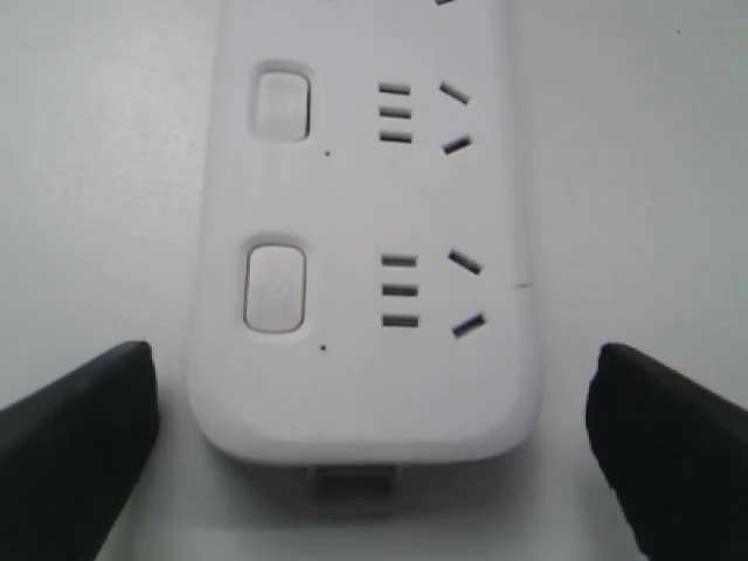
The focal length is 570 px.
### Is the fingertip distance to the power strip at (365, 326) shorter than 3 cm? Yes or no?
Yes

